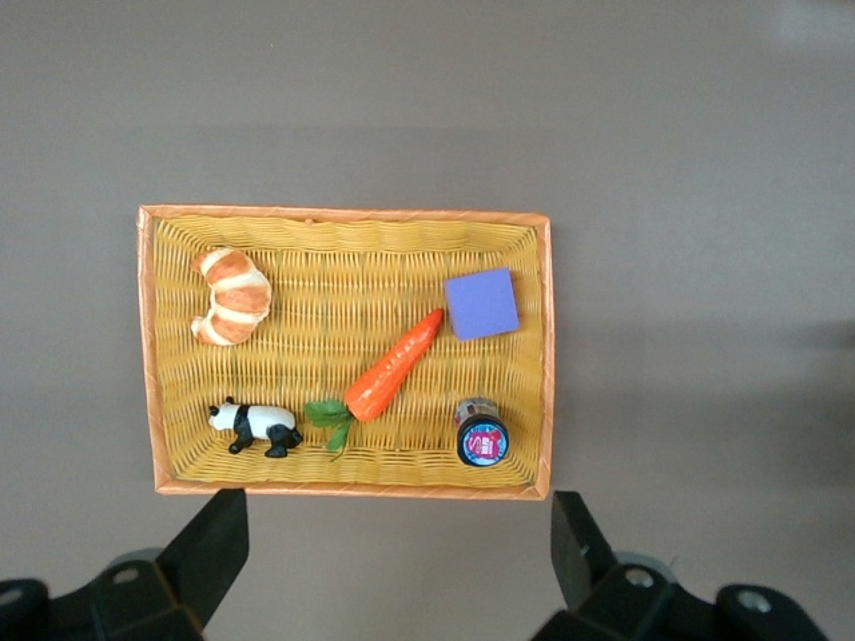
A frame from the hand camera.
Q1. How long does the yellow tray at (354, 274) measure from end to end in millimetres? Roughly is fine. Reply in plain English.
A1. around 395 mm

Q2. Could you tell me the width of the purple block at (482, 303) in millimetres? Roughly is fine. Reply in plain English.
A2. 62 mm or so.

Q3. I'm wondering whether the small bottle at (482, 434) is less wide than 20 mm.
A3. nope

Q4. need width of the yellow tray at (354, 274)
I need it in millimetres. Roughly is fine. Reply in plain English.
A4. Just about 275 mm.

